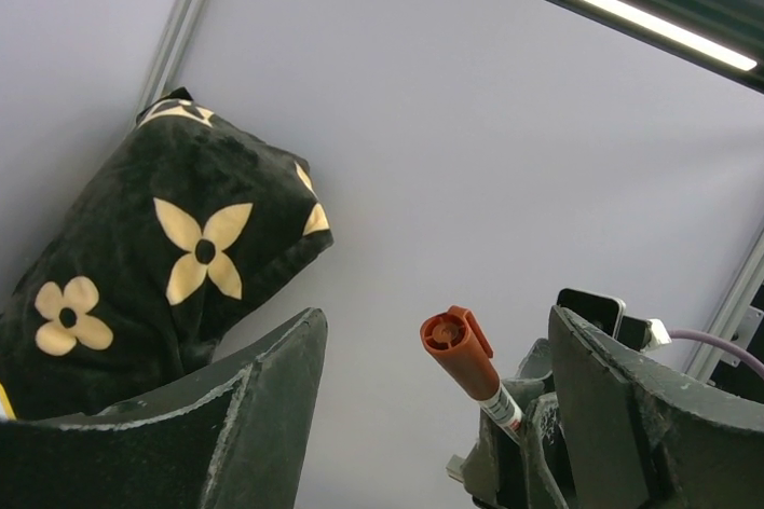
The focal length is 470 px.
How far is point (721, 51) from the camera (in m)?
2.670
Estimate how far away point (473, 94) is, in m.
0.758
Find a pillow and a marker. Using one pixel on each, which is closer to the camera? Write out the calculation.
Pillow: pixel (198, 227), depth ≈ 62.3 cm
Marker: pixel (455, 342), depth ≈ 11.5 cm
Comparison: 11.5 < 62.3
Closer to the camera: marker
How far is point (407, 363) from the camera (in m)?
0.811
